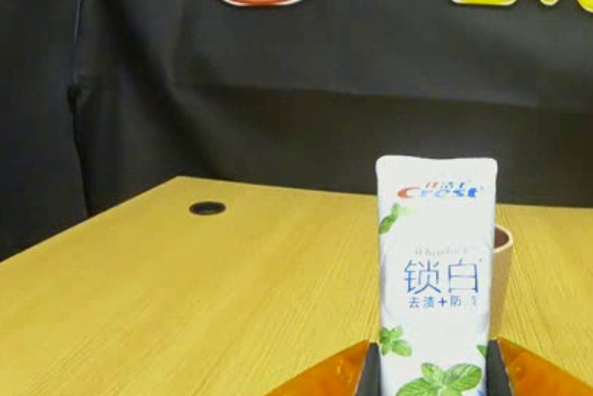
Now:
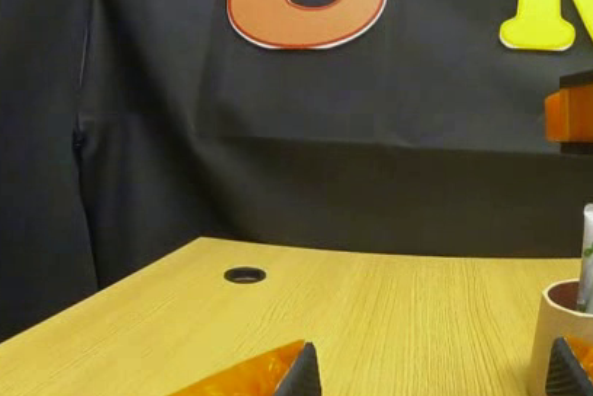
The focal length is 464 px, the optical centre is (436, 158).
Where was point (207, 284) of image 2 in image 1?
[173, 216]
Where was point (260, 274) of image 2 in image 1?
[221, 207]
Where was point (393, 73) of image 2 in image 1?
[346, 26]
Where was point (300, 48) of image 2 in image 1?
[265, 5]
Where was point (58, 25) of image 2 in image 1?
out of view
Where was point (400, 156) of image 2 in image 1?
[350, 101]
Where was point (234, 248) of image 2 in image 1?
[203, 185]
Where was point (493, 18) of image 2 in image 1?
out of view
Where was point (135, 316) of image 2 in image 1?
[109, 236]
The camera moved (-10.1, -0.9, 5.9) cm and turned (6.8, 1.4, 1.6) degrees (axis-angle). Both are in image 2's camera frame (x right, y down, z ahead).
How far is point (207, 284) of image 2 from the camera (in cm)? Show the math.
Same point in image 1: (173, 216)
Lens distortion: too large to triangulate
Depth by eye ≈ 48.2 cm
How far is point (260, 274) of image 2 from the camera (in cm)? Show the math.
Same point in image 1: (221, 207)
Lens distortion: too large to triangulate
Depth by eye ≈ 53.9 cm
